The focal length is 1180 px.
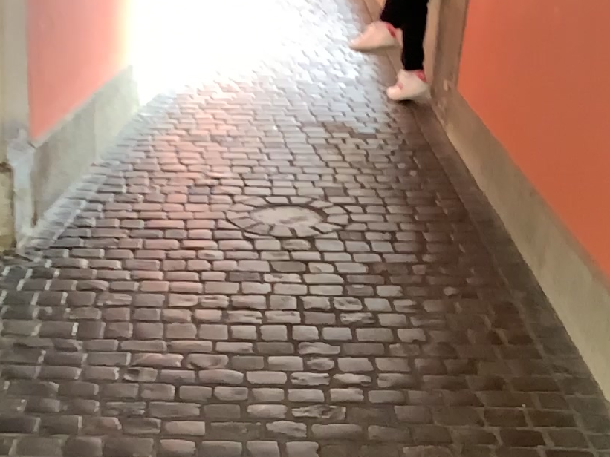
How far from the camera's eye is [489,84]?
446 cm

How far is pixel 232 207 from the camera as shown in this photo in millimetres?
4101

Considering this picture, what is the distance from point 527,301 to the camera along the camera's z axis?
345 cm

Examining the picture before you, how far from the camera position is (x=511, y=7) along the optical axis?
4.17 metres

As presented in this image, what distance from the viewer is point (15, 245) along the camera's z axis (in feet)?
12.1

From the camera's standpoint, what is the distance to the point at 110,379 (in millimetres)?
2921

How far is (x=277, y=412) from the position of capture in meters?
2.81

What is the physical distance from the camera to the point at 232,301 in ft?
11.1

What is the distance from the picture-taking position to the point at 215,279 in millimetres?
3530
